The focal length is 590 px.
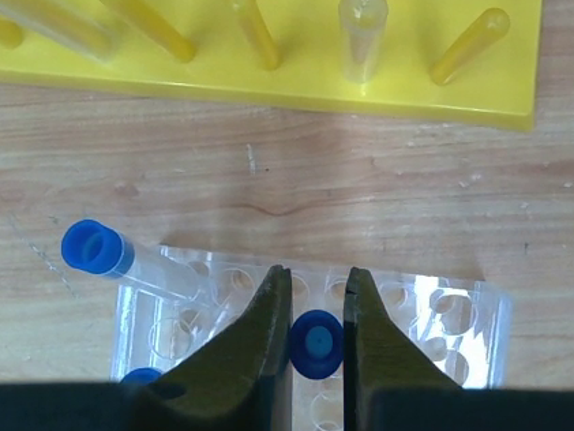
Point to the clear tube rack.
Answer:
(451, 318)

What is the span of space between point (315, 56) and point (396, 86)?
3.2 centimetres

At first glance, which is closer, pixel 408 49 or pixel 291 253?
pixel 408 49

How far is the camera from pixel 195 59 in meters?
0.22

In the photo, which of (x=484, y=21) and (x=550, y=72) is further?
(x=550, y=72)

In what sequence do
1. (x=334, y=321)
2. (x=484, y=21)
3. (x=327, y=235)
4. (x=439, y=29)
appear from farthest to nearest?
(x=327, y=235) → (x=439, y=29) → (x=484, y=21) → (x=334, y=321)

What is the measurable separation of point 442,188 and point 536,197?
37 mm

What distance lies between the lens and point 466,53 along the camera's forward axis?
0.17 metres

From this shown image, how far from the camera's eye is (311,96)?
21.7 centimetres

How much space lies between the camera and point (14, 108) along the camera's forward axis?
24.2 cm

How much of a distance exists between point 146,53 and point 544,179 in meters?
0.16

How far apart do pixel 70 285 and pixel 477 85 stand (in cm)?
17.6

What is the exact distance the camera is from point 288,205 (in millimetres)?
232

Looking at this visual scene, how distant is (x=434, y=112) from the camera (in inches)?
8.53

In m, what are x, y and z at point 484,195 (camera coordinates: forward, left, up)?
(0.224, -0.078, 0.008)

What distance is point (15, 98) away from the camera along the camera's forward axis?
24.2 centimetres

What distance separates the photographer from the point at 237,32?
21.9 centimetres

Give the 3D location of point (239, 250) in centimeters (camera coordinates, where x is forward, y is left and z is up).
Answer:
(23.5, 1.8, -1.4)
